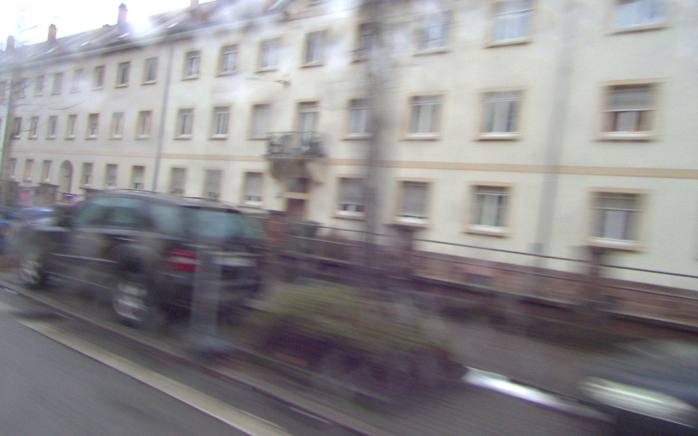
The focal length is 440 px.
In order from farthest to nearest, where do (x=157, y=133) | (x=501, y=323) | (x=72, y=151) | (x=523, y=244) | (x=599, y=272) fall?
(x=72, y=151)
(x=157, y=133)
(x=523, y=244)
(x=501, y=323)
(x=599, y=272)

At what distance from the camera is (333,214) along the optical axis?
1752cm

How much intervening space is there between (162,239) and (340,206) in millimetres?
12044

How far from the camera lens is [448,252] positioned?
14.8 m

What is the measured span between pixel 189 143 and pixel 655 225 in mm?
20223

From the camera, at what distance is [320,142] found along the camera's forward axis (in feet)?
58.9

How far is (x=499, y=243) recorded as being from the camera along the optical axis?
13.9 m

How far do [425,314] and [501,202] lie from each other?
24.0ft

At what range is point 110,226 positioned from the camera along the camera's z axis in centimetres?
656

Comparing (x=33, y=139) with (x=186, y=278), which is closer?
(x=186, y=278)

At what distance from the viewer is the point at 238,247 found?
242 inches

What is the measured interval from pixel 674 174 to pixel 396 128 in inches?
404

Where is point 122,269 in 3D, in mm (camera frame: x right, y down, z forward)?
(-3105, 683, 6071)

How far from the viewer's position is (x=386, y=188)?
5187 mm

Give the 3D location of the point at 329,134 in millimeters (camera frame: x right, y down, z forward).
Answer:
(-772, -3269, 17943)

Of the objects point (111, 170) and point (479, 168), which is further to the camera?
point (111, 170)

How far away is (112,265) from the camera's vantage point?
6.01 meters

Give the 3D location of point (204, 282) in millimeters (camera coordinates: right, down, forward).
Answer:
(-1909, 831, 5828)

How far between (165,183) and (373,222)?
21115 millimetres

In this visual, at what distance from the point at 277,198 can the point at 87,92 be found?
18.1 m

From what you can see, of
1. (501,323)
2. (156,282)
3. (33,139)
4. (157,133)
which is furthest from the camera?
(33,139)

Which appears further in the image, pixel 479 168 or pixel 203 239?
pixel 479 168

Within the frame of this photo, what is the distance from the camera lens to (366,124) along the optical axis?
5.15 meters
